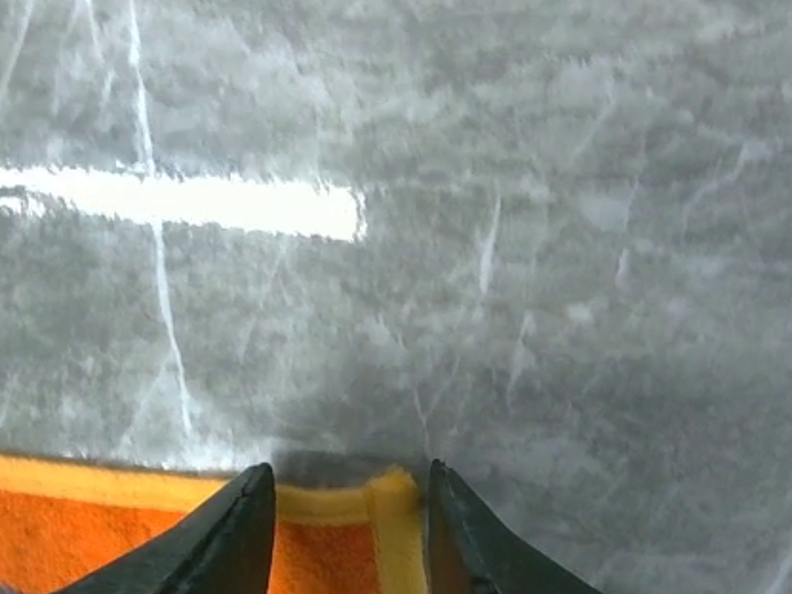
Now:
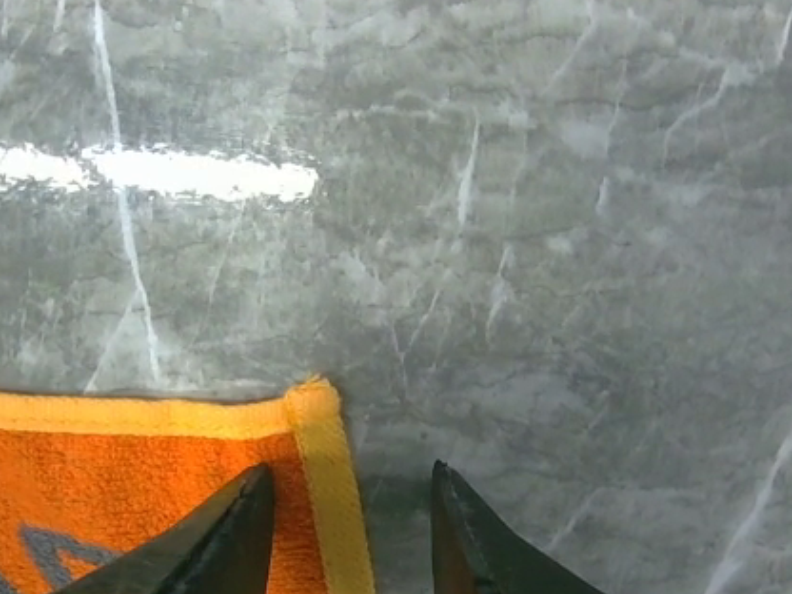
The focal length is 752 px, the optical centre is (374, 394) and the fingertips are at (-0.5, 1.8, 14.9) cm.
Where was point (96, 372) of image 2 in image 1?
[131, 427]
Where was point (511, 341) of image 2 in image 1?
[531, 406]
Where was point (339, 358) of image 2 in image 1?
[364, 420]
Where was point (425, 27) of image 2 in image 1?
[449, 106]
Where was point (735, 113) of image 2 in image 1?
[754, 188]
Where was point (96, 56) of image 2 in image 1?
[139, 133]
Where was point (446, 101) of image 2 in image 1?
[469, 176]
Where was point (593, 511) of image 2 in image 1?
[612, 574]
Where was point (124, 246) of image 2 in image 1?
[160, 309]
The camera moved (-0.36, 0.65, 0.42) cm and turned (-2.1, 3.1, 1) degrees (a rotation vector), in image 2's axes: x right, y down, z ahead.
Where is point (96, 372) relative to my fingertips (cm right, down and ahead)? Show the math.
Match in image 1: (131, 427)
Lens distortion: small
With the camera's turn undone = (131, 427) rotated by (2.1, -3.1, -1) degrees = (86, 404)
Shift in y = 404 − 372 = 32 px
Pixels from centre = 404 − 394 = 10 px
Depth = (focal length × move down − pixels from centre × move ahead) / shift = (752 × 0.65 − 10 × 0.42) / 32 = (488.8 − 4.2) / 32 = 484.6 / 32 = 15.1 cm
Right of the camera = (x − centre x) × depth / focal length = (96 − 374) × 15.1 / 752 = -5.6 cm
Down from the camera = (y − centre y) × depth / focal length = (372 − 394) × 15.1 / 752 = -0.4 cm
From the fingertips = (right, down, depth) − fingertips = (-5.6, -0.4, 15.1) − (-0.5, 1.8, 14.9) = (-5.1, -2.2, 0.2) cm
Would closing now pinch that exact spot? no
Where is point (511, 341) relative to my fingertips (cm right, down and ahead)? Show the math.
Match in image 1: (531, 406)
Lens distortion: small
With the camera's turn undone = (531, 406) rotated by (2.1, -3.1, -1) degrees = (489, 376)
Shift in y = 376 − 341 = 35 px
Pixels from centre = 376 − 394 = -18 px
Depth = (focal length × move down − pixels from centre × move ahead) / shift = (752 × 0.65 − (-18) × 0.42) / 35 = (488.8 − (-7.56)) / 35 = 496.36 / 35 = 14.2 cm
Right of the camera = (x − centre x) × depth / focal length = (511 − 374) × 14.2 / 752 = 2.6 cm
Down from the camera = (y − centre y) × depth / focal length = (341 − 394) × 14.2 / 752 = -1.0 cm
From the fingertips = (right, down, depth) − fingertips = (2.6, -1.0, 14.2) − (-0.5, 1.8, 14.9) = (3.1, -2.8, -0.7) cm
Would closing now pinch that exact spot? no
